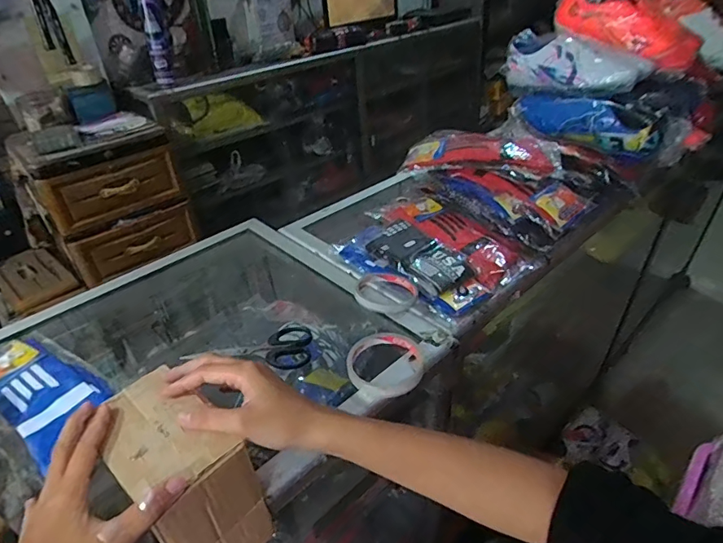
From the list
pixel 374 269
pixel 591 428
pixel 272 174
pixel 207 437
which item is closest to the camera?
pixel 207 437

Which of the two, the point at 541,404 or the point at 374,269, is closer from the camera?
the point at 374,269

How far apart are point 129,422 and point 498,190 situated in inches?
23.35

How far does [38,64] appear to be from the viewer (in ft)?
5.22

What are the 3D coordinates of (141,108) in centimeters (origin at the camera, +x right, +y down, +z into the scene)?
(-79.3, -58.8, 169.0)

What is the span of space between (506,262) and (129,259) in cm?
137.9

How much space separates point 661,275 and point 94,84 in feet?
8.56

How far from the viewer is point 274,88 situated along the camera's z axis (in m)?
2.05

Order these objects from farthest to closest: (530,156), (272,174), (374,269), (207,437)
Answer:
(272,174)
(530,156)
(374,269)
(207,437)

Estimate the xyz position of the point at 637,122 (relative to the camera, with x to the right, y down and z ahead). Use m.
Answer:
(0.482, -0.260, 0.820)

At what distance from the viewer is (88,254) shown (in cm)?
153.5

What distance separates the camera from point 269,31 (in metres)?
2.17

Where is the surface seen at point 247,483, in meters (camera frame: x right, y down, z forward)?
(-0.094, 0.174, 0.386)

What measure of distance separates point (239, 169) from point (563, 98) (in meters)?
1.45

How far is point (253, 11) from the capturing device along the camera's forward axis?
2.09m

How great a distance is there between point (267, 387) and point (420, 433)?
133 mm

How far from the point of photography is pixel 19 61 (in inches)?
61.53

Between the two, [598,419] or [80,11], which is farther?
[80,11]

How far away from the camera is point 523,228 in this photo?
70.5cm

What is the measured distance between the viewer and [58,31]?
4.766 feet

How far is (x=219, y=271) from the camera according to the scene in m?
2.00

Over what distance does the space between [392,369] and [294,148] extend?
1.83 meters

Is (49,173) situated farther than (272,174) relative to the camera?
No
